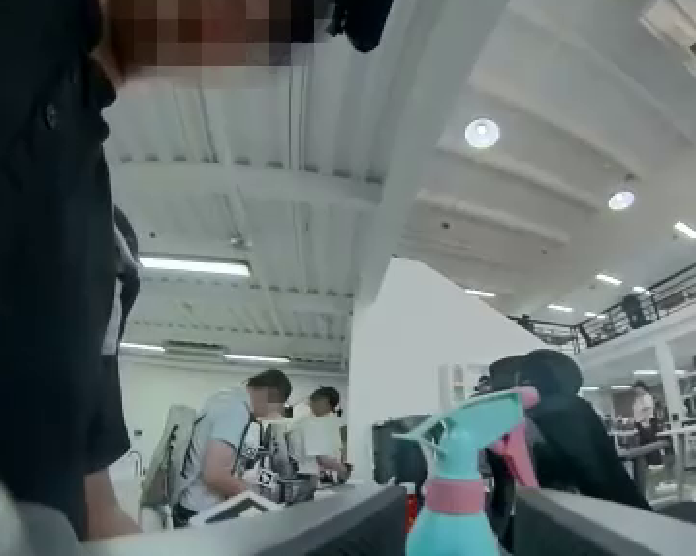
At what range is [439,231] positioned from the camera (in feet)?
20.032

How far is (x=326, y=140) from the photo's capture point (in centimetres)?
199.4

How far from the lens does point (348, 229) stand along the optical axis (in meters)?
2.770

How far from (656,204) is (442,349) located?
5355 millimetres

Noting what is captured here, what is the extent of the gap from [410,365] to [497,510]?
2.629 metres

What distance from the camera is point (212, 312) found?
4826 millimetres

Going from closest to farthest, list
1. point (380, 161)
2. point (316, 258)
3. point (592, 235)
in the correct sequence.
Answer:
1. point (380, 161)
2. point (316, 258)
3. point (592, 235)

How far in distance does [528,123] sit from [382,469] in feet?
18.048

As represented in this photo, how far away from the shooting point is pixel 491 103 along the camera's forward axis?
4.128m

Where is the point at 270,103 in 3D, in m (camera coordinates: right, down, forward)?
(-0.511, -1.046, 1.807)

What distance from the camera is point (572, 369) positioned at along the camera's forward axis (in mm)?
542

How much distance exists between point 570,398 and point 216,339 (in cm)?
568.6

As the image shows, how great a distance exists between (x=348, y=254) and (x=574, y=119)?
4.435 meters

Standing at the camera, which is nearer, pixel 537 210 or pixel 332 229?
pixel 332 229

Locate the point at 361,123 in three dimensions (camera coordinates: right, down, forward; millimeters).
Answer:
(39, -961, 1835)

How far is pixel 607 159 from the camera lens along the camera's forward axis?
4.099m

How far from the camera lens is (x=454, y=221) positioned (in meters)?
5.881

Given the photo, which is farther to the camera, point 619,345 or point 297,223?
point 619,345

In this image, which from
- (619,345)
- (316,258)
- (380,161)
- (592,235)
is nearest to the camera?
(380,161)

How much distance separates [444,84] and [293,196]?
1.283 m

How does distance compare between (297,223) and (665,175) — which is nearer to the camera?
(297,223)

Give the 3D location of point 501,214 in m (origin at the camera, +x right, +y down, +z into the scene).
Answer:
(3.033, -1.450, 5.560)

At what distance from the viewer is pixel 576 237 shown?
5329 millimetres
